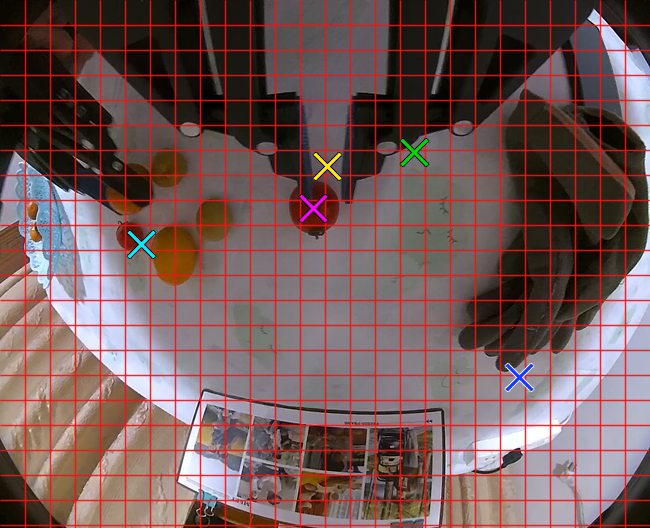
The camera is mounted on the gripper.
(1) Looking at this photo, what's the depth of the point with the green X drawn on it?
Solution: 0.128 metres.
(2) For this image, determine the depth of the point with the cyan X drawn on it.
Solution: 0.182 metres.
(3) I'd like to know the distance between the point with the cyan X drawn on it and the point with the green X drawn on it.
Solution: 0.232 metres.
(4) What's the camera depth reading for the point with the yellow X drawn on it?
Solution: 0.141 metres.
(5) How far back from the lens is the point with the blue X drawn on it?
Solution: 0.185 metres.
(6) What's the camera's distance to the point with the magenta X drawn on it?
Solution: 0.129 metres.
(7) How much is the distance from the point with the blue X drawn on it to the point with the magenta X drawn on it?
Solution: 0.266 metres.
